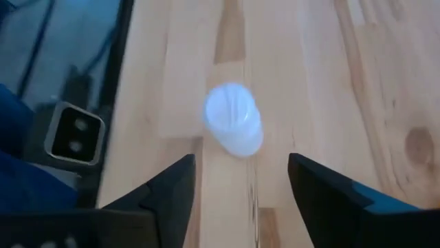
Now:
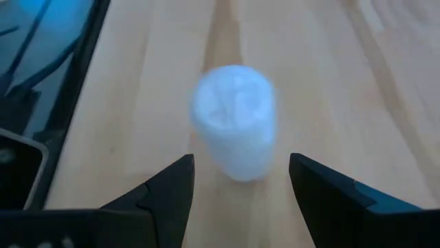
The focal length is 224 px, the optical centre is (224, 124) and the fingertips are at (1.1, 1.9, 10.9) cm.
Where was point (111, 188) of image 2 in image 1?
[149, 148]
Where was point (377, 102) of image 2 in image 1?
[346, 87]
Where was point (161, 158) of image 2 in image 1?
[185, 127]
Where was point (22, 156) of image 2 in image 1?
[90, 125]
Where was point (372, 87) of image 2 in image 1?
[345, 74]
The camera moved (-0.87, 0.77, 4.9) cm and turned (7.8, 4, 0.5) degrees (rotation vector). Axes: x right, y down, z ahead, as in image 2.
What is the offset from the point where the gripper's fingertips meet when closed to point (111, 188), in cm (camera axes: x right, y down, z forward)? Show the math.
Same point in image 1: (149, 148)
Lens distortion: small, but the point shifts too little to triangulate reliably
Depth by eye ≈ 13.6 cm
Right of the camera = (x − centre x) × depth ÷ focal length = (111 − 224) × 13.6 ÷ 224 = -6.9 cm
Down from the camera = (y − centre y) × depth ÷ focal length = (188 − 124) × 13.6 ÷ 224 = 3.9 cm
Offset = (right, down, depth) − fingertips = (-6.9, 3.9, 13.6) − (1.1, 1.9, 10.9) = (-8.0, 2.0, 2.7) cm
Would closing now pinch that exact spot? no
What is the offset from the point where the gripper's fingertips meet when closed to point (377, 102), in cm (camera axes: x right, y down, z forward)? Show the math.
Same point in image 1: (346, 87)
Lens distortion: small
Corrected for the turn = (346, 87) rotated by (-7.8, -4, -0.5) degrees = (325, 118)
Shift in x = 325 − 377 = -52 px
Pixels from centre = 325 − 224 = 101 px
Depth = (focal length × move right − pixels from centre × move ahead) ÷ shift = (224 × (-0.87) − 101 × 4.9) ÷ (-52) = (-194.88 − 494.9) ÷ (-52) = -689.78 ÷ (-52) = 13.3 cm
Right of the camera = (x − centre x) × depth ÷ focal length = (377 − 224) × 13.3 ÷ 224 = 9.1 cm
Down from the camera = (y − centre y) × depth ÷ focal length = (102 − 124) × 13.3 ÷ 224 = -1.3 cm
Offset = (right, down, depth) − fingertips = (9.1, -1.3, 13.3) − (1.1, 1.9, 10.9) = (8.0, -3.2, 2.4) cm
Would closing now pinch that exact spot? no
